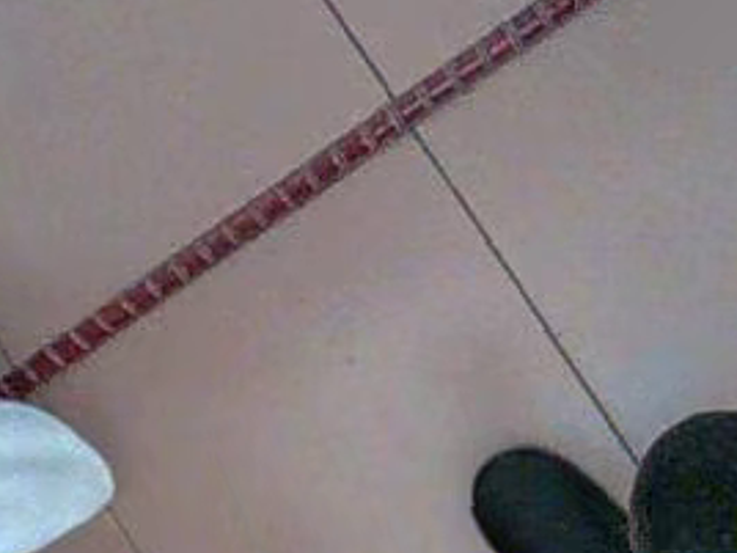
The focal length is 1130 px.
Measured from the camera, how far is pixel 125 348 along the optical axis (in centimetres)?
71.2

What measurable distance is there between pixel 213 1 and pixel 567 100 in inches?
8.97

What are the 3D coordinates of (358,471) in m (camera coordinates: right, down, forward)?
(-0.007, 0.121, 0.693)

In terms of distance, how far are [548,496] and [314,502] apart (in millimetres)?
142

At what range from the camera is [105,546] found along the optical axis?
2.337 ft

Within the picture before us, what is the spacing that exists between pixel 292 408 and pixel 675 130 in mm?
275

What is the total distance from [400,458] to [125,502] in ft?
0.60

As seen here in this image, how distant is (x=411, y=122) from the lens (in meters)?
0.69

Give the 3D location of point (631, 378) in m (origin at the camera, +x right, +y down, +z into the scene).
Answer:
(0.150, 0.060, 0.673)

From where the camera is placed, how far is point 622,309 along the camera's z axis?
0.67m

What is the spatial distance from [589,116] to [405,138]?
10.6 cm

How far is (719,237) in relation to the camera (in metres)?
0.67

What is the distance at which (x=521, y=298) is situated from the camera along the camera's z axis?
0.68 meters

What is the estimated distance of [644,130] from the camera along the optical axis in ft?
2.21

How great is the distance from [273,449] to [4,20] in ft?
1.11

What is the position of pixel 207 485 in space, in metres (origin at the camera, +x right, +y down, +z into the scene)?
(-0.103, 0.134, 0.707)

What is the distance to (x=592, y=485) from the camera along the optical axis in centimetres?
67.2

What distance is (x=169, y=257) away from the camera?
2.342ft
